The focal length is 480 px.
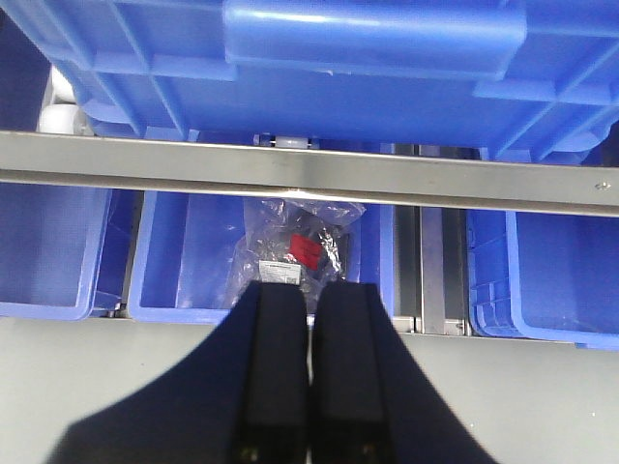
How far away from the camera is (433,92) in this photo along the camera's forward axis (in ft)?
0.784

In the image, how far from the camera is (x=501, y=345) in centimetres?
89.8

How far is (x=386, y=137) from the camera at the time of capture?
0.302 metres

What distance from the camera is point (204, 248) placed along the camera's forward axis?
2.765 ft

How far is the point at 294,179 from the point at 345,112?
0.224ft

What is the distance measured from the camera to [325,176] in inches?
12.08

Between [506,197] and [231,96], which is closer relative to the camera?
[231,96]

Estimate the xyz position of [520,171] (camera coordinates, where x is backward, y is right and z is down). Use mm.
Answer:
(-276, 127, -22)

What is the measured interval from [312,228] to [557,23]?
24.51 inches

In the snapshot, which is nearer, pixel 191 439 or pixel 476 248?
pixel 191 439

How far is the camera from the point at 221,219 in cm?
85.3

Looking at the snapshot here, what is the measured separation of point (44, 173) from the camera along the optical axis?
0.349 meters

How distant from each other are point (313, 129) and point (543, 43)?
0.440 feet

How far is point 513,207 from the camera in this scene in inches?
13.54

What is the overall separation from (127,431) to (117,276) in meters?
0.766

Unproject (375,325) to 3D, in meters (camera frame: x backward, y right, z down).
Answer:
(-0.098, 0.016, 0.024)

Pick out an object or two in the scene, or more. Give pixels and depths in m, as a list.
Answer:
- red label (299, 242): 0.779 m

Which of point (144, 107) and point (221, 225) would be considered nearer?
point (144, 107)
